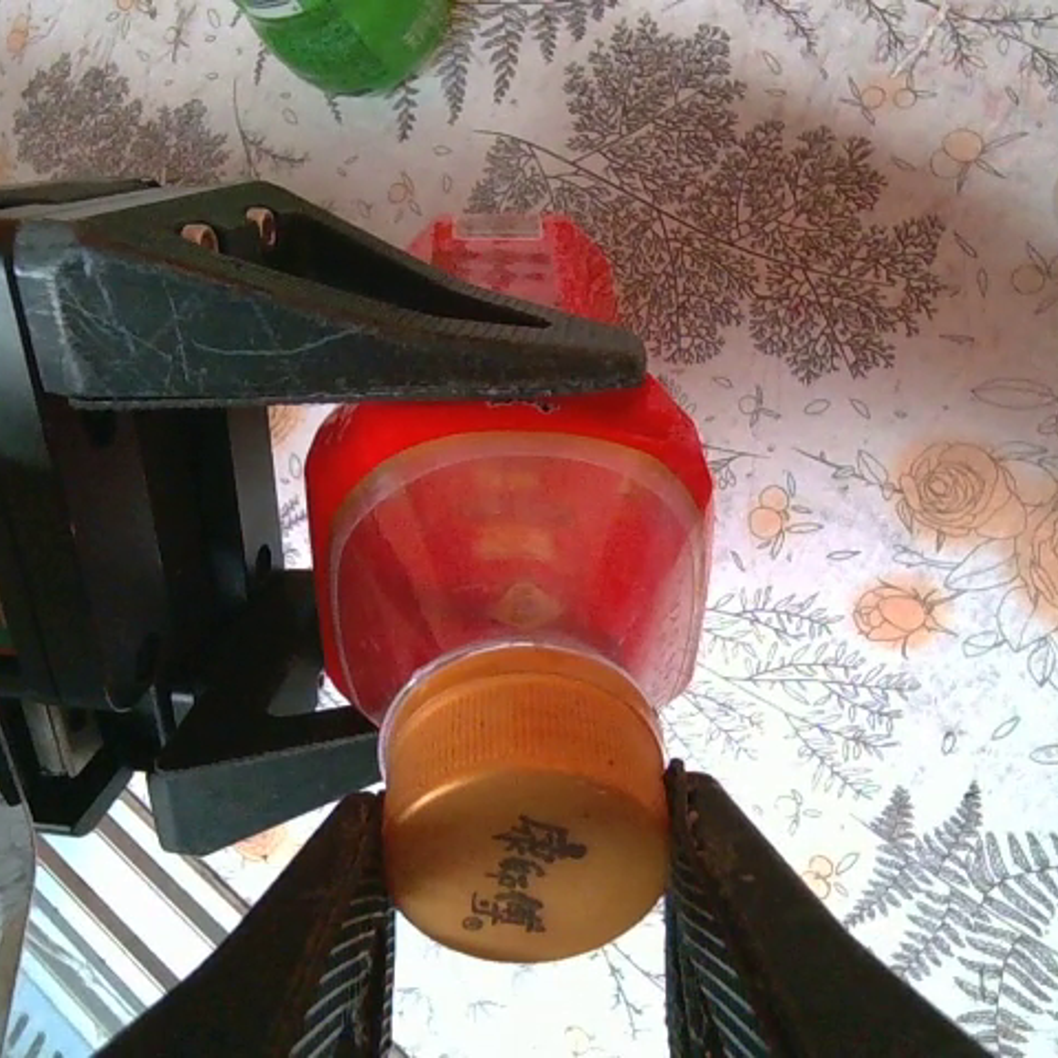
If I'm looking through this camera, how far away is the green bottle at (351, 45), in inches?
roughly 11.1 inches
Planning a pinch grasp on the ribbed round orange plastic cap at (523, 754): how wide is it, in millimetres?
roughly 28 millimetres
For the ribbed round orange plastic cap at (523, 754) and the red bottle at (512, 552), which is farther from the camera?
the red bottle
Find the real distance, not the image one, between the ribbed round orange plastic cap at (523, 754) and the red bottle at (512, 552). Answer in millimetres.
roughly 31 millimetres
